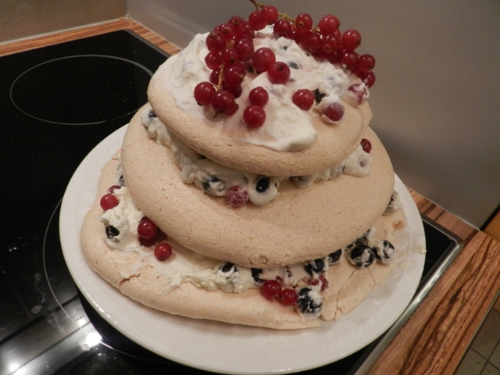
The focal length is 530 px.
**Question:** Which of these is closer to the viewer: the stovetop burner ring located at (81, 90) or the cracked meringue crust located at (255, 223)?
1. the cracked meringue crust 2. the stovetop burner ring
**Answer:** 1

